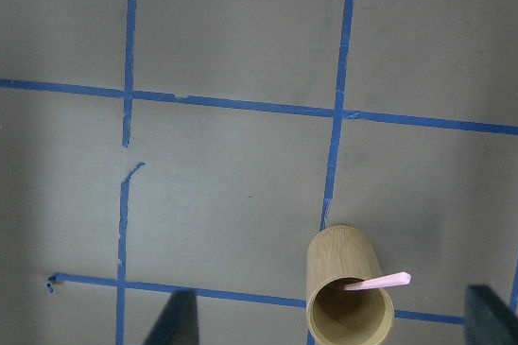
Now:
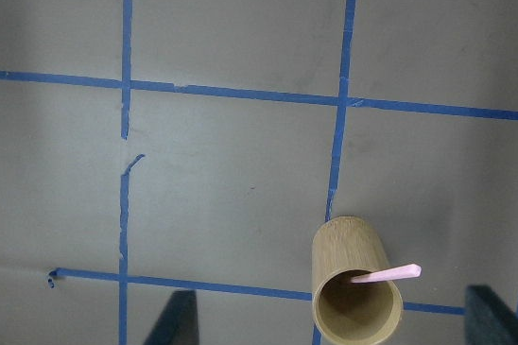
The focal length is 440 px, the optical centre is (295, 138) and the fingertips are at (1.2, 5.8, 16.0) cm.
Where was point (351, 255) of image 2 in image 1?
[344, 263]
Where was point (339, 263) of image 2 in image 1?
[333, 270]
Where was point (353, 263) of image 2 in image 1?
[347, 270]
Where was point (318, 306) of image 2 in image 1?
[312, 312]
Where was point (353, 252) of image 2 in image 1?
[346, 260]
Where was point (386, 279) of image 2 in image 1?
[377, 287]
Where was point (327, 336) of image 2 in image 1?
[320, 341]
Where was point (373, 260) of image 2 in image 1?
[366, 268]
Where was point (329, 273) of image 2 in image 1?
[323, 280]
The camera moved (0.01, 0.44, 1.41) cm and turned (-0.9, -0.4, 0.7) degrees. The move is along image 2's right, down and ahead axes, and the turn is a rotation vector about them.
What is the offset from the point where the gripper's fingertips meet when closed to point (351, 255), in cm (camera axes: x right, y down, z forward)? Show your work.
In image 1: (344, 263)
Lens distortion: small
With the camera's turn undone = (344, 263) rotated by (0.9, 0.4, -0.7) degrees = (348, 255)
Parallax in x = 348 - 351 = -3 px, too small to triangulate
Depth ~ 40.8 cm
Right of the camera = (x - centre x) * depth / focal length = (351 - 295) * 40.8 / 440 = 5.2 cm
Down from the camera = (y - centre y) * depth / focal length = (255 - 138) * 40.8 / 440 = 10.8 cm
From the fingertips = (right, down, depth) - fingertips = (5.2, 10.8, 40.8) - (1.2, 5.8, 16.0) = (4.0, 5.0, 24.8) cm
Would closing now pinch that exact spot? no
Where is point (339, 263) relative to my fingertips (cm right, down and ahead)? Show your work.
In image 1: (333, 270)
Lens distortion: small
With the camera's turn undone = (333, 270) rotated by (0.9, 0.4, -0.7) degrees = (337, 262)
Parallax in x = 337 - 339 = -2 px, too small to triangulate
Depth ~ 39.9 cm
Right of the camera = (x - centre x) * depth / focal length = (339 - 295) * 39.9 / 440 = 4.0 cm
Down from the camera = (y - centre y) * depth / focal length = (263 - 138) * 39.9 / 440 = 11.3 cm
From the fingertips = (right, down, depth) - fingertips = (4.0, 11.3, 39.9) - (1.2, 5.8, 16.0) = (2.8, 5.5, 23.9) cm
Would closing now pinch that exact spot? no
